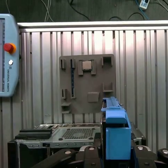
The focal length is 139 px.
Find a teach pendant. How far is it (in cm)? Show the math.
Pixel: (4, 56)
Edges: (6, 14), (6, 97)
Span in the image = 97 − 14 = 83 px
True span ≈ 29.5 cm
Distance = focal length × true span ÷ span in the image = 139 × 29.5 ÷ 83 = 49.4 cm
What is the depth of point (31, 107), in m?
0.53
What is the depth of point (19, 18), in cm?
137.8
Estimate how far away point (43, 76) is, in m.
0.53
